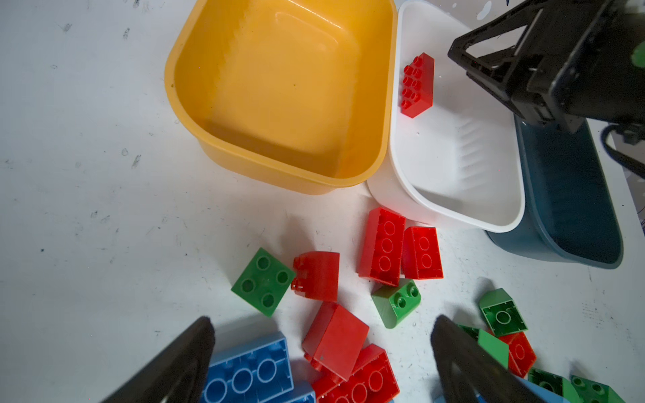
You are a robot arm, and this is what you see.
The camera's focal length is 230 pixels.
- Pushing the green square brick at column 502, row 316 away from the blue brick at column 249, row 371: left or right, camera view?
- right
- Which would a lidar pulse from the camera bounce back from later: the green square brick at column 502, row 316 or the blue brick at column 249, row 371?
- the green square brick
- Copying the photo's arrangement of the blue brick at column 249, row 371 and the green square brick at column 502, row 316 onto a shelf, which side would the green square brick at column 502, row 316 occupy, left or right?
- right
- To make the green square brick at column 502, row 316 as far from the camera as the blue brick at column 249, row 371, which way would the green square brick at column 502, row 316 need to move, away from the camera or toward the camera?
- toward the camera
